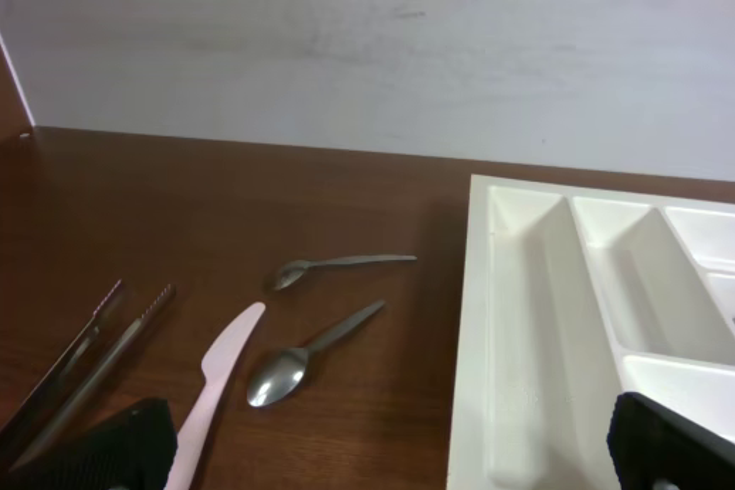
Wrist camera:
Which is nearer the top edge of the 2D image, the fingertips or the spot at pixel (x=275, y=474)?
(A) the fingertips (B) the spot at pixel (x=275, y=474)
A
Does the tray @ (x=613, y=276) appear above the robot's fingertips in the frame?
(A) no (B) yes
B
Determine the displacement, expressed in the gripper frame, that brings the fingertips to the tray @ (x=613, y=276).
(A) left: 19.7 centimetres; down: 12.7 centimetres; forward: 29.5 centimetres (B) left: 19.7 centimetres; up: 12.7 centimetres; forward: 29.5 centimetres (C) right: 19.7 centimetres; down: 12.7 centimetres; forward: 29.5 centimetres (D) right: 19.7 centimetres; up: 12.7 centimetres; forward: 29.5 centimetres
C
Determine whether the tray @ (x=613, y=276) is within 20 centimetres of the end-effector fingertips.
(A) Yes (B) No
B
